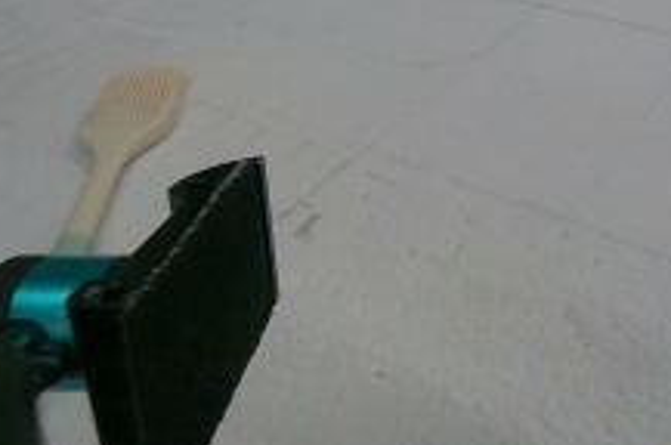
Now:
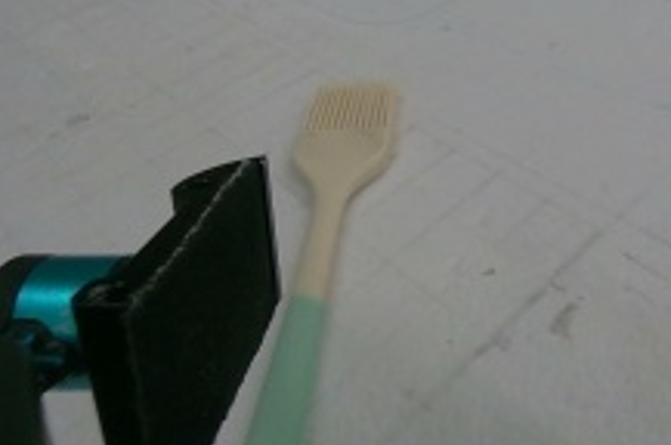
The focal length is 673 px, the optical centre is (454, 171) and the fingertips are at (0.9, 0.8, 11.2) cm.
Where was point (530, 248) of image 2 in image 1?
[287, 179]
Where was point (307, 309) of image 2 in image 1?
[73, 245]
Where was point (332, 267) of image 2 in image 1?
[104, 213]
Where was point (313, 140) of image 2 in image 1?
[100, 119]
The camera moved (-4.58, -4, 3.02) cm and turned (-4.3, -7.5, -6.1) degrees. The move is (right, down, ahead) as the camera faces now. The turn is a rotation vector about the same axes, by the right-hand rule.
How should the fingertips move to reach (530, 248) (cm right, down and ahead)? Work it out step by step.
In image 1: (287, 179)
Lens distortion: small
Without the rotation = (287, 179) rotated by (4.3, 7.5, 6.1) degrees = (380, 116)
Disparity in x = 380 − 530 = -150 px
Pixels from centre = 380 − 454 = -74 px
Depth = (focal length × move right − pixels from centre × move ahead) ÷ disparity = (673 × (-4.58) − (-74) × 3.02) ÷ (-150) = (-3082.34 − (-223.48)) ÷ (-150) = -2858.86 ÷ (-150) = 19.1 cm
Right of the camera = (x − centre x) × depth ÷ focal length = (530 − 454) × 19.1 ÷ 673 = 2.2 cm
Down from the camera = (y − centre y) × depth ÷ focal length = (248 − 171) × 19.1 ÷ 673 = 2.2 cm
From the fingertips = (right, down, depth) − fingertips = (2.2, 2.2, 19.1) − (0.9, 0.8, 11.2) = (1.3, 1.4, 7.9) cm
Between the fingers? no
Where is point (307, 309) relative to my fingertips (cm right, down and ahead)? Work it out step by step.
In image 1: (73, 245)
Lens distortion: small
Without the rotation = (73, 245) rotated by (4.3, 7.5, 6.1) degrees = (180, 158)
Disparity in y = 158 − 309 = -151 px
Pixels from centre = 158 − 171 = -13 px
Depth = (focal length × move down − pixels from centre × move ahead) ÷ disparity = (673 × (-4) − (-13) × 3.02) ÷ (-151) = (-2692 − (-39.26)) ÷ (-151) = -2652.74 ÷ (-151) = 17.6 cm
Right of the camera = (x − centre x) × depth ÷ focal length = (307 − 454) × 17.6 ÷ 673 = -3.8 cm
Down from the camera = (y − centre y) × depth ÷ focal length = (309 − 171) × 17.6 ÷ 673 = 3.6 cm
From the fingertips = (right, down, depth) − fingertips = (-3.8, 3.6, 17.6) − (0.9, 0.8, 11.2) = (-4.7, 2.8, 6.4) cm
Between the fingers? no
